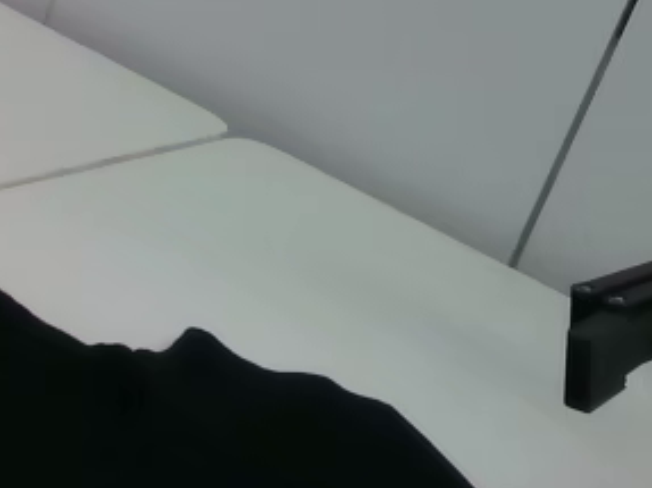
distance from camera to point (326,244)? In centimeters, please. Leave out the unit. 79.9
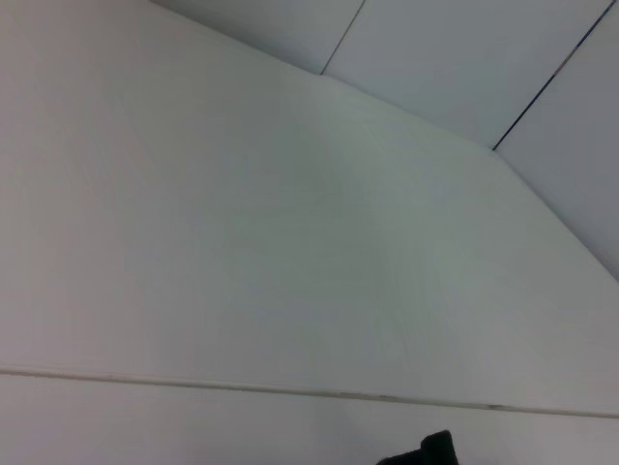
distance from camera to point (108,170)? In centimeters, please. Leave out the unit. 41.3
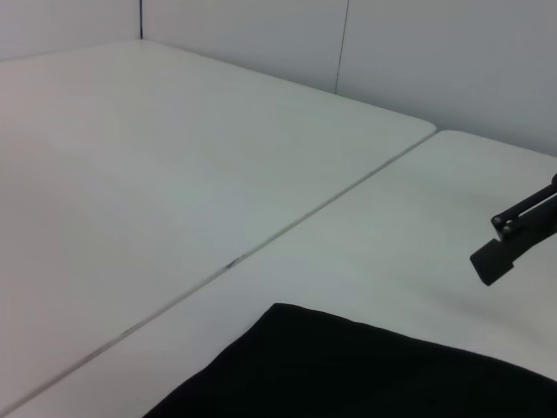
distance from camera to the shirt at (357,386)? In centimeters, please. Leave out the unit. 36.9
